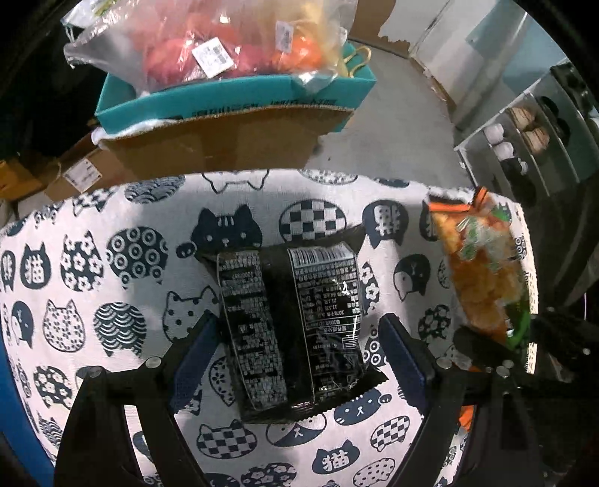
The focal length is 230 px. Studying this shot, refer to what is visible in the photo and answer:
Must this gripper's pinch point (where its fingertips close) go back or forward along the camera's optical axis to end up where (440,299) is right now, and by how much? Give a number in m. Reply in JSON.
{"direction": "forward", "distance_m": 0.035}

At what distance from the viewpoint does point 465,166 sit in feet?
2.655

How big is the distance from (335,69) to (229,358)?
0.979ft

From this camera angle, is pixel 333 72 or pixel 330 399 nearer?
pixel 330 399

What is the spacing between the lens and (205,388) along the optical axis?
4.44 inches

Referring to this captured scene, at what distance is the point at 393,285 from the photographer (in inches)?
6.01

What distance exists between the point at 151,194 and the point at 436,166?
3.202 feet

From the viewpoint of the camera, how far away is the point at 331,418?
5.11 inches

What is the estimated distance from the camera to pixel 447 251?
10.1cm

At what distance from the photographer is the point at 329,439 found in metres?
0.125

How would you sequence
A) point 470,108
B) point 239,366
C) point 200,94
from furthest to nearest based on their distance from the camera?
point 470,108 > point 200,94 > point 239,366

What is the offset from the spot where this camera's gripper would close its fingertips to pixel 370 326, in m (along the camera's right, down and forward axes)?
(0.050, 0.016, 0.017)

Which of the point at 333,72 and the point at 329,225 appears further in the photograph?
the point at 333,72

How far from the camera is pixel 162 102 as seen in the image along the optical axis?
16.5 centimetres

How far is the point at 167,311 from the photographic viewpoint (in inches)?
4.44

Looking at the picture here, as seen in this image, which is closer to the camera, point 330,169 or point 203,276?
point 203,276

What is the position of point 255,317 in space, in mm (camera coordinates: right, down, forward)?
(-19, 30, 100)

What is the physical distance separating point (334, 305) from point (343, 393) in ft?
0.175

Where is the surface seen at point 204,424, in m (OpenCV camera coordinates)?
(-0.060, 0.109, 0.106)

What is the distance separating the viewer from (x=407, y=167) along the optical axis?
0.710 metres

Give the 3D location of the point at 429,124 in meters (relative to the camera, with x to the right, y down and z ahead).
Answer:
(0.632, -0.617, 0.841)

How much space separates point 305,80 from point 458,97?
1.375 meters

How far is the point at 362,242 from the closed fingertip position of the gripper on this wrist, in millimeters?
60

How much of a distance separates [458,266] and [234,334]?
0.117 metres

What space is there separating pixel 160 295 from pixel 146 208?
5.0 centimetres

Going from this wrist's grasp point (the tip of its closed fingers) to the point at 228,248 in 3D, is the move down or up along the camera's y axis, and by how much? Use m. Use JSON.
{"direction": "up", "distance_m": 0.037}

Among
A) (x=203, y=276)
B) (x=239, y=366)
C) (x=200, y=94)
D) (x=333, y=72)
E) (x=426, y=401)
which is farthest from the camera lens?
(x=333, y=72)
